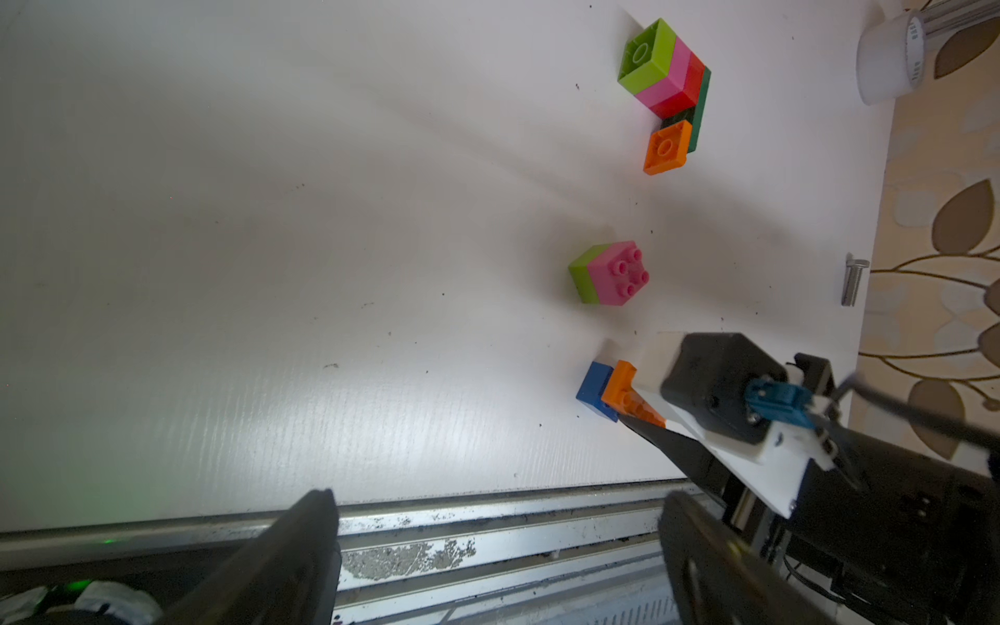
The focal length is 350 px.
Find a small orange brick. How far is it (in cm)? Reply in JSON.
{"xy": [668, 141], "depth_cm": 27.8}
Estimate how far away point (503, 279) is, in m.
0.233
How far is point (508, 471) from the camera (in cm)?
24.4
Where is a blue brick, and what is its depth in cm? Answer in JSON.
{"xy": [599, 374], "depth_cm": 27.1}
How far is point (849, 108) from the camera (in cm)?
48.3
